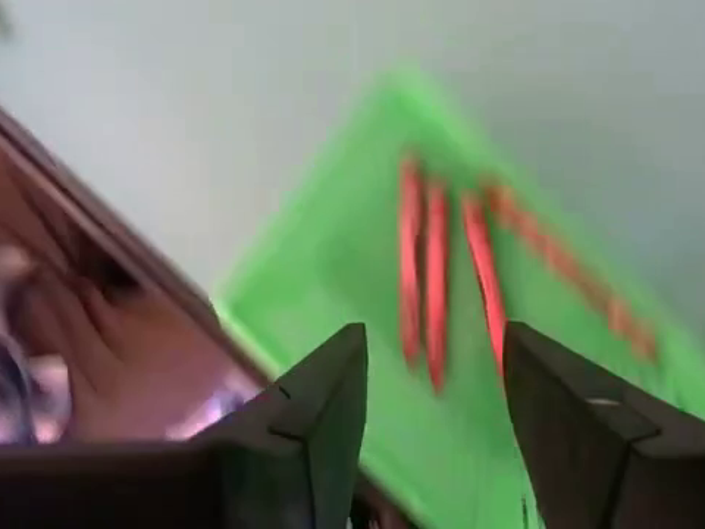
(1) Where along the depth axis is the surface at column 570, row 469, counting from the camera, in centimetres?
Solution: It's about 7.4 centimetres away.
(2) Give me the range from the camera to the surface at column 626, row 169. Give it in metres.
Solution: Looks like 0.165 metres.
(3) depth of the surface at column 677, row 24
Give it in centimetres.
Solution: Depth: 14.6 centimetres.
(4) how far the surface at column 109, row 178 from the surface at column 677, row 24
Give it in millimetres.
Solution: 267 millimetres or so.
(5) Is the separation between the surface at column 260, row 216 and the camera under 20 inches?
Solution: Yep.
